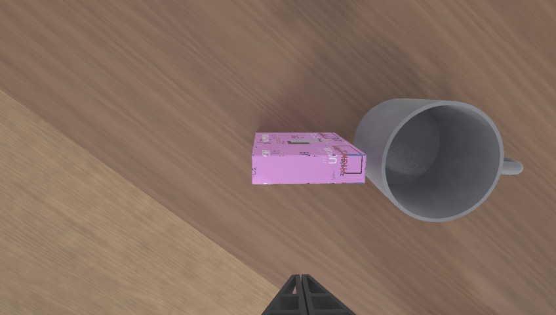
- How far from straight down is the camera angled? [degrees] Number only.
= 12
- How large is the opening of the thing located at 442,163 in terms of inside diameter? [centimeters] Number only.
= 8.4
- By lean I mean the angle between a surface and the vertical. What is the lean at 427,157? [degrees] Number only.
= 90
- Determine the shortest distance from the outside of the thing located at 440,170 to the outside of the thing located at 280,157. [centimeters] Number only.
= 1.7
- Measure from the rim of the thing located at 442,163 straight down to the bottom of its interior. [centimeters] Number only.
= 8.3
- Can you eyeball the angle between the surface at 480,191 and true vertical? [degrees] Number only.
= 1
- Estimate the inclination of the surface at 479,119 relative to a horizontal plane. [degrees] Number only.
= 89
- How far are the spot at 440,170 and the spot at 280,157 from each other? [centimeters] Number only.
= 17.7
